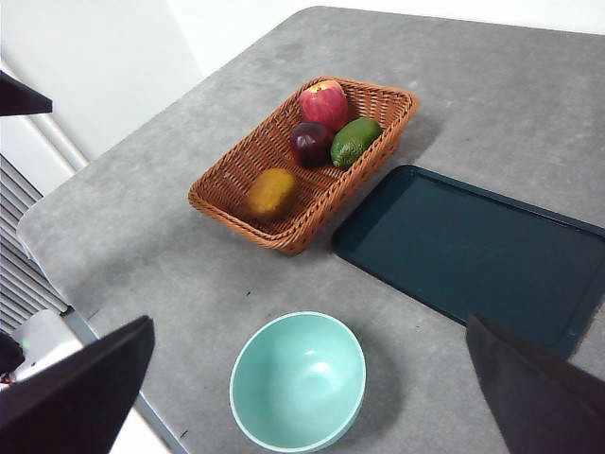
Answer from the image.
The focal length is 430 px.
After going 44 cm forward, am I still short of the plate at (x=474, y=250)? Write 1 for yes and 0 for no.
0
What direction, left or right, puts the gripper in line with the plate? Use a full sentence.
For alignment with the plate, the direction of travel is right.
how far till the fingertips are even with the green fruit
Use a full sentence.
Counting only the direction the gripper points, the green fruit is ahead of the jaw tips by 44.2 cm.
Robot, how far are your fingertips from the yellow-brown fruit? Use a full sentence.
The gap between the jaw tips and the yellow-brown fruit is about 41.7 cm.
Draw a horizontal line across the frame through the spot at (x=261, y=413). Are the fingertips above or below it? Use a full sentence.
The fingertips appear above the spot at (x=261, y=413) in the frame.
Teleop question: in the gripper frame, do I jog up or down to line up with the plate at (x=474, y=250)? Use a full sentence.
In the gripper's frame, pointing straight at the plate at (x=474, y=250) requires the gripper to move down.
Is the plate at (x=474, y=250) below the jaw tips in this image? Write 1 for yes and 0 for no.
0.
